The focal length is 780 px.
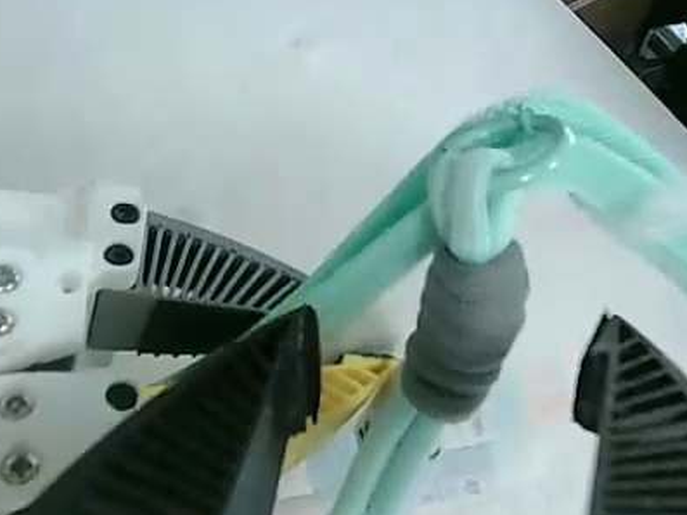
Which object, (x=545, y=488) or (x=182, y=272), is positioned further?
(x=545, y=488)

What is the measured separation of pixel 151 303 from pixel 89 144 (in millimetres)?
257

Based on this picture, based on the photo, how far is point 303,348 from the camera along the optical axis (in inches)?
5.09

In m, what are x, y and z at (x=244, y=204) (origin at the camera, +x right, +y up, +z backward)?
(-0.049, 0.026, -0.390)

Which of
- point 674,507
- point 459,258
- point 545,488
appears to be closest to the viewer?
point 674,507

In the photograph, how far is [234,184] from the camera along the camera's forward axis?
0.395 m

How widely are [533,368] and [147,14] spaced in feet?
0.930

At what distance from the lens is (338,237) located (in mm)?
393

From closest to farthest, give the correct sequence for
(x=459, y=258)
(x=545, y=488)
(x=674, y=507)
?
(x=674, y=507), (x=459, y=258), (x=545, y=488)

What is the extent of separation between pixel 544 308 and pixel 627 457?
0.314 meters

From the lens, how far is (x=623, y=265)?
0.426m

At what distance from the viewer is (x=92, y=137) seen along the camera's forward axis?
1.277 ft

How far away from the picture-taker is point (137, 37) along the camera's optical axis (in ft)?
1.398

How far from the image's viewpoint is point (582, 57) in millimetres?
501

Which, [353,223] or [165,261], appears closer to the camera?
[165,261]

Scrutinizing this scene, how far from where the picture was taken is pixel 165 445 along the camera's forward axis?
0.323 ft

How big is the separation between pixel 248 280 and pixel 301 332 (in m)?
0.038

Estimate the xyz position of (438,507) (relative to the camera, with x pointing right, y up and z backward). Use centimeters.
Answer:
(4.1, -10.6, -33.9)

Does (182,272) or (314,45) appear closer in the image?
(182,272)

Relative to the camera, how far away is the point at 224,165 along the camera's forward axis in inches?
15.71

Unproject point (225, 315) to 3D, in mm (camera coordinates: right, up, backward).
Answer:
(-24, -12, -162)

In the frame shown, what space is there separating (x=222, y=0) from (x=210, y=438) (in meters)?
0.397
